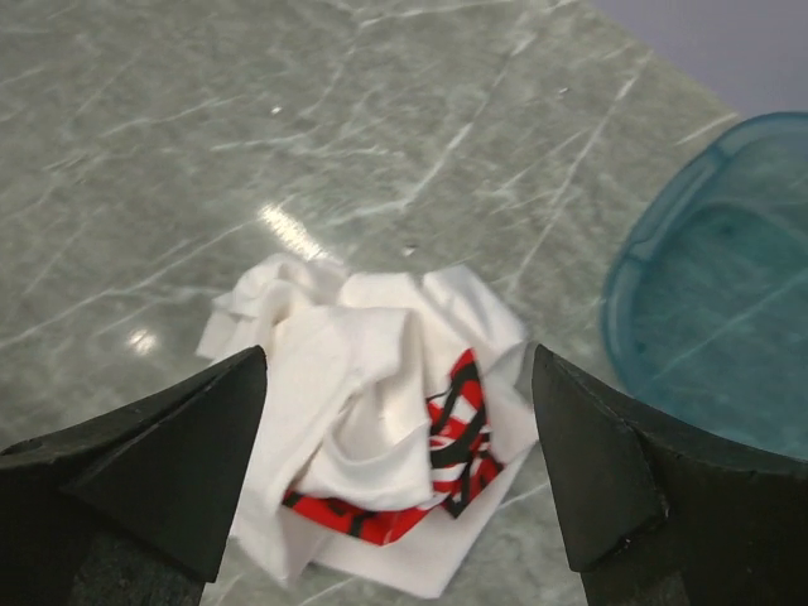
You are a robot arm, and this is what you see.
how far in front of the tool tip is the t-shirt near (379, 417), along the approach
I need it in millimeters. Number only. 54
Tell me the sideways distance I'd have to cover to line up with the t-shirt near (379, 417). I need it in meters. 0.016 to the left
